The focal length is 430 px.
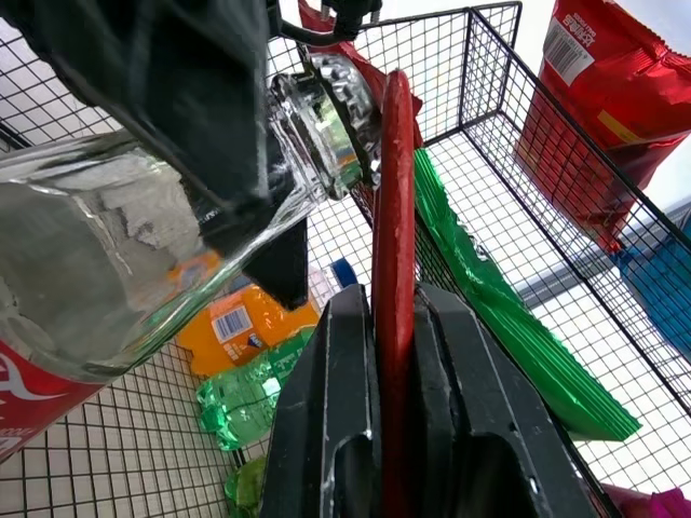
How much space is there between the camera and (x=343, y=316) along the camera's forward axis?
7.7 centimetres

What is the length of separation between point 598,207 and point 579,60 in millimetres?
131

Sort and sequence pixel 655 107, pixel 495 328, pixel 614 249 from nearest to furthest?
pixel 495 328 < pixel 655 107 < pixel 614 249

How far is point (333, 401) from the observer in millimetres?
62

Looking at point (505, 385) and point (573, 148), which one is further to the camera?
point (573, 148)

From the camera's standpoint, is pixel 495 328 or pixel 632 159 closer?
pixel 495 328

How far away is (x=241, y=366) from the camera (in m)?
0.409

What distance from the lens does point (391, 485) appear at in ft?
0.211

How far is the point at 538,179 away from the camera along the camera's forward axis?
45.4 centimetres

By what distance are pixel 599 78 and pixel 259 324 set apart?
1.150 feet

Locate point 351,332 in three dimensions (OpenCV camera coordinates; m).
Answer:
(0.002, 0.013, 0.072)

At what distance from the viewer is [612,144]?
1.085ft

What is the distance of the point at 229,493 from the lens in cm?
34.0

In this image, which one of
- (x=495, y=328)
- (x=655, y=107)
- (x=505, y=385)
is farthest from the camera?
(x=655, y=107)

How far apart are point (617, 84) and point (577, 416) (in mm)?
266

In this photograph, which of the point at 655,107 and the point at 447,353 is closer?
the point at 447,353

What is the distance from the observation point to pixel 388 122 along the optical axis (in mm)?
77

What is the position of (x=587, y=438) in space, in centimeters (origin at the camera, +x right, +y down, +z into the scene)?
(10.0, 7.3, 17.0)

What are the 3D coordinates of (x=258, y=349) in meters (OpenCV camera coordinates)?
(-0.077, 0.086, 0.401)

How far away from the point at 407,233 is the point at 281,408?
34 mm

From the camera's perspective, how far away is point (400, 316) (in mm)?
69

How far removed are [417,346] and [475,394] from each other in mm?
12

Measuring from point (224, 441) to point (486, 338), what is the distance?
345mm
